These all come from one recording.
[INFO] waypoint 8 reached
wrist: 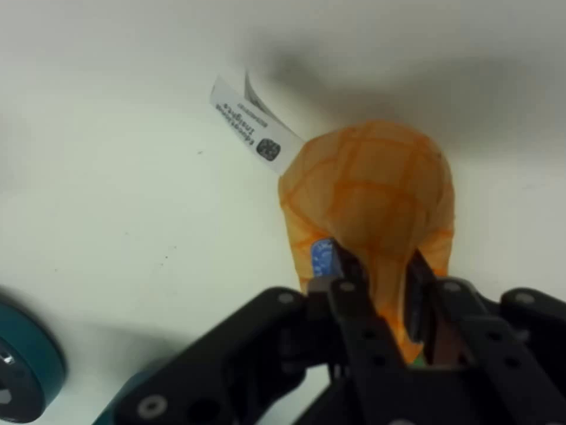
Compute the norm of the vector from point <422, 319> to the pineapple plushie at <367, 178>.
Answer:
Approx. 5.0 centimeters
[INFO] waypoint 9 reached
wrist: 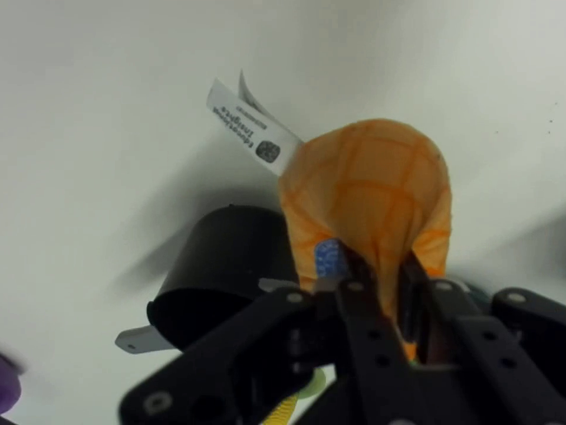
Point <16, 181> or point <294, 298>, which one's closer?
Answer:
Point <294, 298>
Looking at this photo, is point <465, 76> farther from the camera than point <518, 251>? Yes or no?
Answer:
No
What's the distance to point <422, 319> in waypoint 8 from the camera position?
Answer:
Approx. 13.7 centimeters
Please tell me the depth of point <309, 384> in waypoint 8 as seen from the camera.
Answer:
Approx. 29.7 centimeters
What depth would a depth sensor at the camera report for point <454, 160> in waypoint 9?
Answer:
Approx. 28.8 centimeters
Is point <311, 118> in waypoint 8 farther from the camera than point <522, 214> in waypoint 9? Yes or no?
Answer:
No
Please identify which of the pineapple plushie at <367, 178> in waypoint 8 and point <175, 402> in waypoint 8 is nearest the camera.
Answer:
Point <175, 402> in waypoint 8
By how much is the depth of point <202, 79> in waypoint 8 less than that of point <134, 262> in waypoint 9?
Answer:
18.5 centimeters
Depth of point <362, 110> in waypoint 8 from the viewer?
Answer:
Approx. 20.3 centimeters
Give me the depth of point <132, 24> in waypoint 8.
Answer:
Approx. 21.7 centimeters
